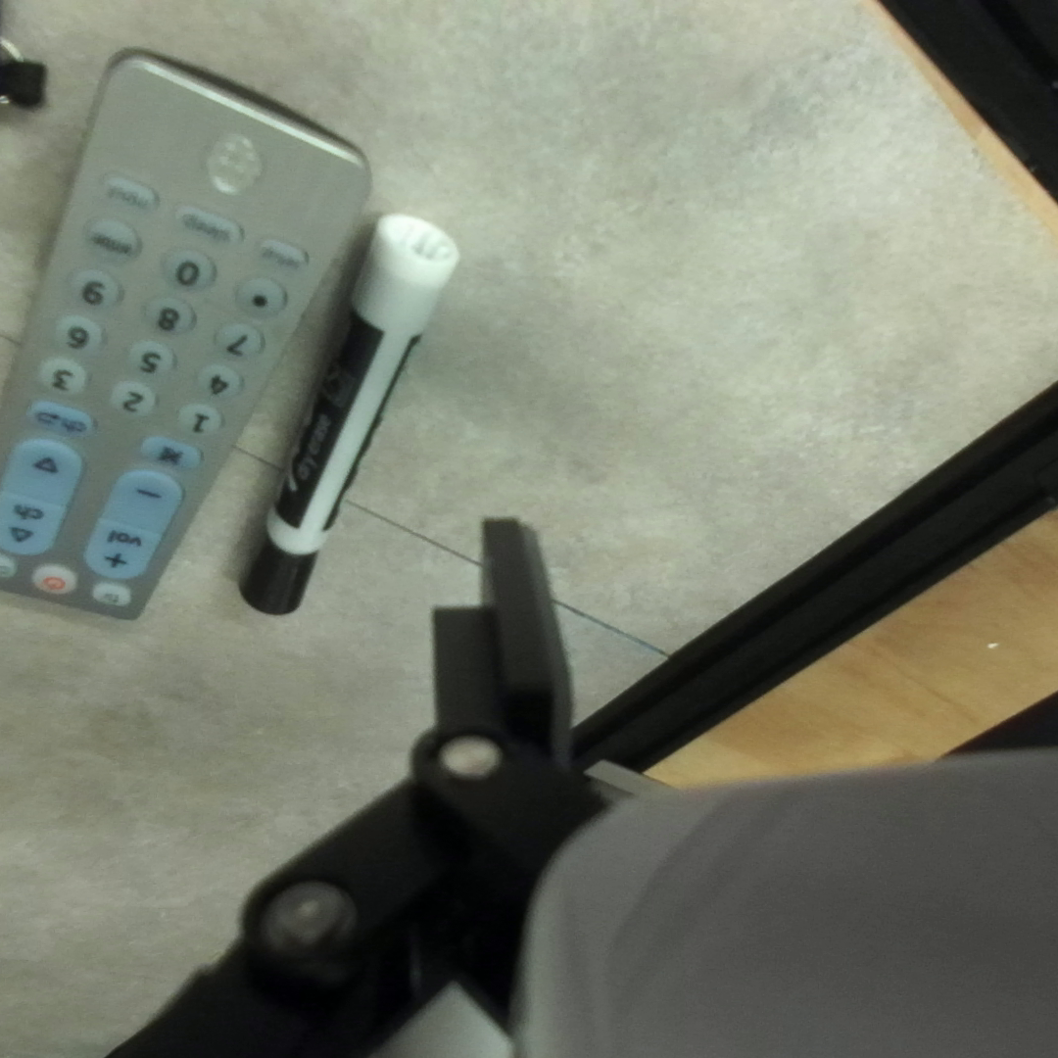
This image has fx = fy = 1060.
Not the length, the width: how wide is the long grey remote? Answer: 0.047 metres
